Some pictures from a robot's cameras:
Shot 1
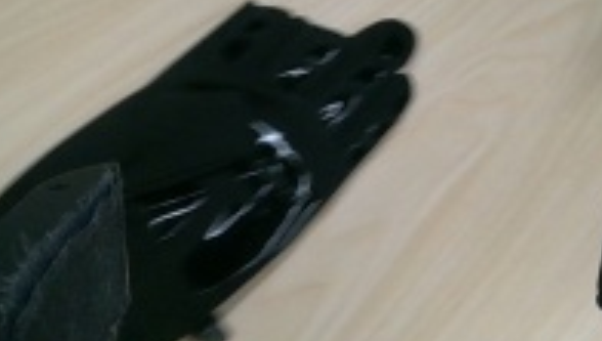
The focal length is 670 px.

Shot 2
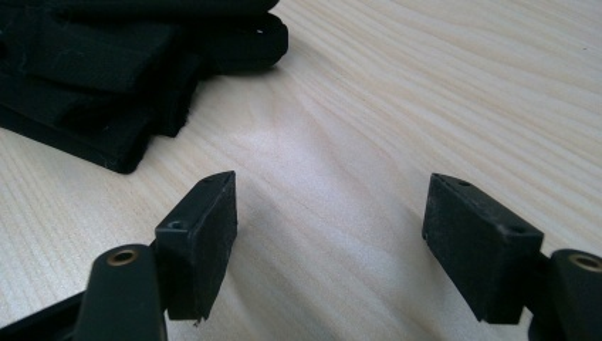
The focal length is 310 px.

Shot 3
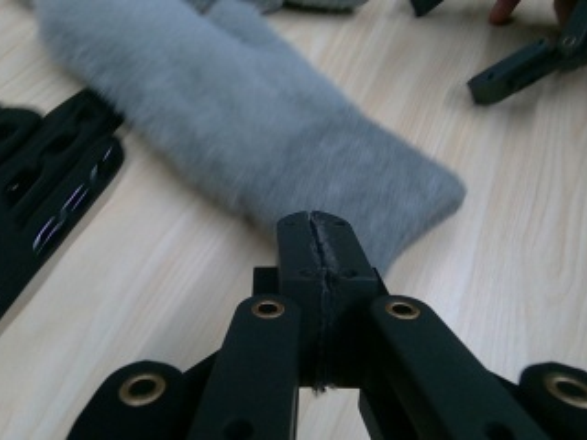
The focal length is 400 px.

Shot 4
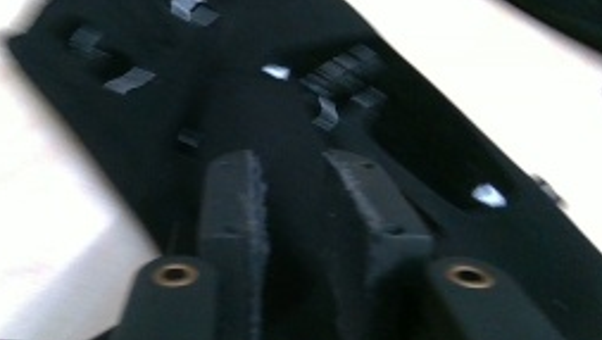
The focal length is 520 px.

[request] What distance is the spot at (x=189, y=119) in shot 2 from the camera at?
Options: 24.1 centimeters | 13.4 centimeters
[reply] 13.4 centimeters
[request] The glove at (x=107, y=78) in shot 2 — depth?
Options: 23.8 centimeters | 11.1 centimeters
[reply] 11.1 centimeters
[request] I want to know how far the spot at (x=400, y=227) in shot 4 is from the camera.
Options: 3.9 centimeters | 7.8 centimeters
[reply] 7.8 centimeters
